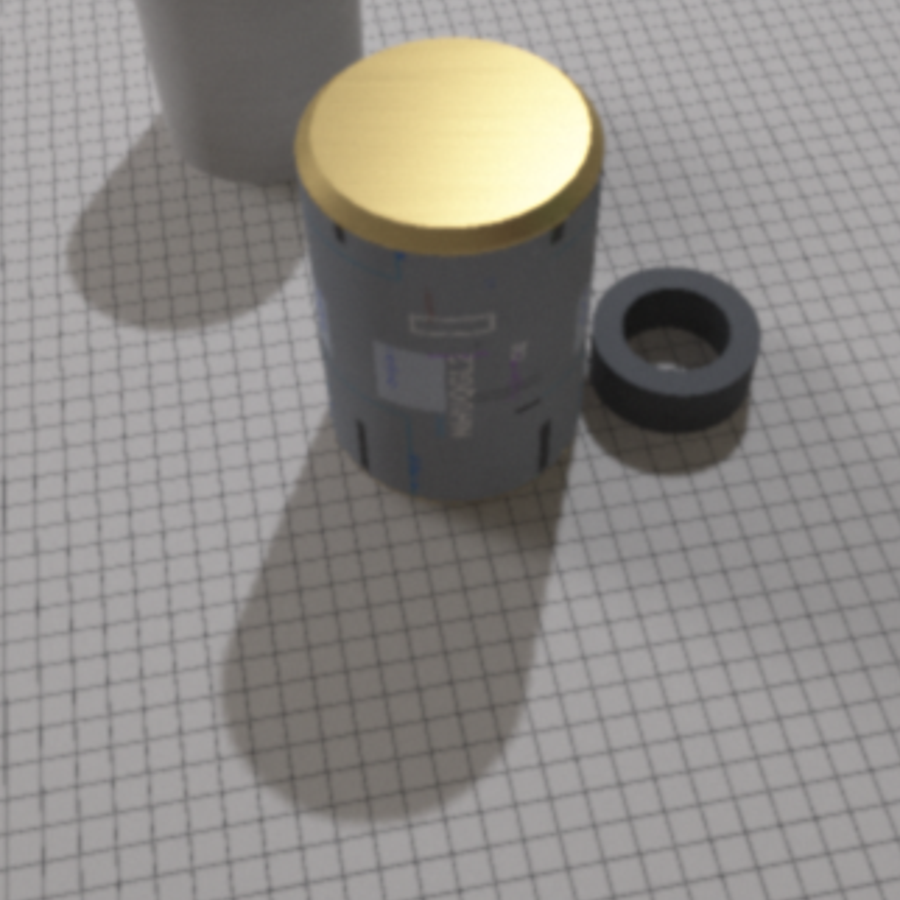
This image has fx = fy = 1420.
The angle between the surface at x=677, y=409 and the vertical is 1°.
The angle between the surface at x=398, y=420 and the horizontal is 90°.
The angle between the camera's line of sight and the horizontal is 55°.
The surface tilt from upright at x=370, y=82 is 90°.
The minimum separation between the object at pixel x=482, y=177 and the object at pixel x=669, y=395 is 4 millimetres.
